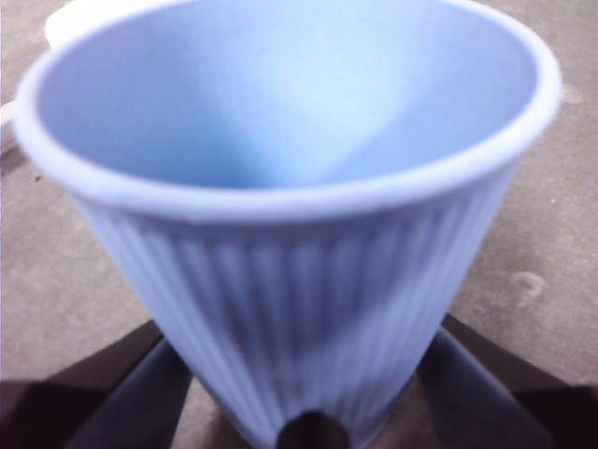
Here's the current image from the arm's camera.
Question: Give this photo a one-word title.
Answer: Cup

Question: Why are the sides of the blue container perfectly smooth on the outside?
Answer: The outside isn't smooth; it has vertical ridges running down it.

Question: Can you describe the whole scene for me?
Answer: A light blue, ribbed cup with a wide, rounded rim fills most of the view, seen close up and slightly from above. It is over a rough grey-brown surface, with dark gripper parts along the bottom edge. Part of a white object shows behind it at the upper left.

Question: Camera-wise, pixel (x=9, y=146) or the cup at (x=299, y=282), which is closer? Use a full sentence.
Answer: Looking at pixel (x=9, y=146) and the cup at (x=299, y=282), what sits nearer the lens is the cup at (x=299, y=282).

